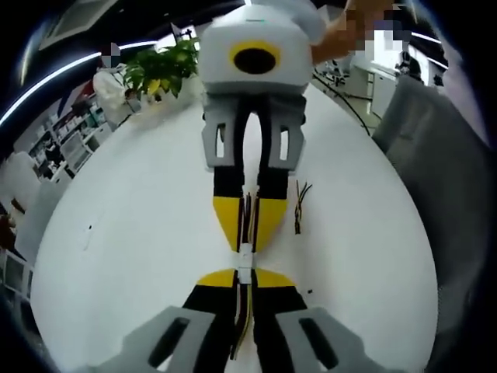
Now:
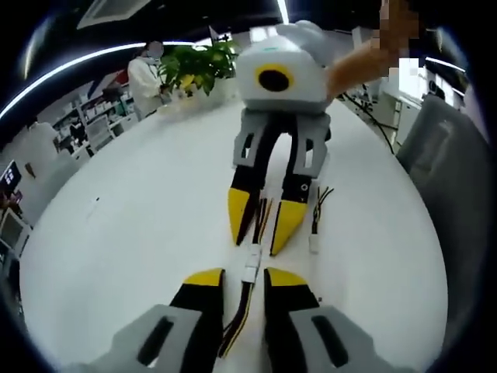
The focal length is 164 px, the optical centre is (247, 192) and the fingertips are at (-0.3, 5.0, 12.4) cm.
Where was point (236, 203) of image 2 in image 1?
[226, 212]
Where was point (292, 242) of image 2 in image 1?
[278, 241]
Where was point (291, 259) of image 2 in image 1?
[279, 256]
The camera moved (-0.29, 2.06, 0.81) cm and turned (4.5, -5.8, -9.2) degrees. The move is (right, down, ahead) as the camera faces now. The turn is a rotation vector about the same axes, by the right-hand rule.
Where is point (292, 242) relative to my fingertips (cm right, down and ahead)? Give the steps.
Match in image 1: (278, 241)
Lens distortion: small
With the camera's turn undone = (278, 241) rotated by (-4.5, 5.8, 9.2) degrees = (287, 263)
Shift in y = 263 - 242 = 21 px
Pixels from centre = 263 - 192 = 71 px
Depth = (focal length * move down - pixels from centre * move ahead) / shift = (164 * 2.06 - 71 * 0.81) / 21 = (337.84 - 57.51) / 21 = 280.33 / 21 = 13.3 cm
Right of the camera ≈ 3.9 cm
Down from the camera ≈ 4.3 cm
Offset = (right, down, depth) - fingertips = (3.9, 4.3, 13.3) - (-0.3, 5.0, 12.4) = (4.2, -0.7, 0.9) cm
Between the fingers? maybe
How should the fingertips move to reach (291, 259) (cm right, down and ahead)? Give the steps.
Match in image 1: (279, 256)
Lens distortion: small
With the camera's turn undone = (279, 256) rotated by (-4.5, 5.8, 9.2) degrees = (286, 279)
Shift in y = 279 - 259 = 20 px
Pixels from centre = 279 - 192 = 87 px
Depth = (focal length * move down - pixels from centre * move ahead) / shift = (164 * 2.06 - 87 * 0.81) / 20 = (337.84 - 70.47) / 20 = 267.37 / 20 = 13.4 cm
Right of the camera ≈ 3.9 cm
Down from the camera ≈ 5.9 cm
Offset = (right, down, depth) - fingertips = (3.9, 5.9, 13.4) - (-0.3, 5.0, 12.4) = (4.2, 0.9, 1.0) cm
Between the fingers? maybe
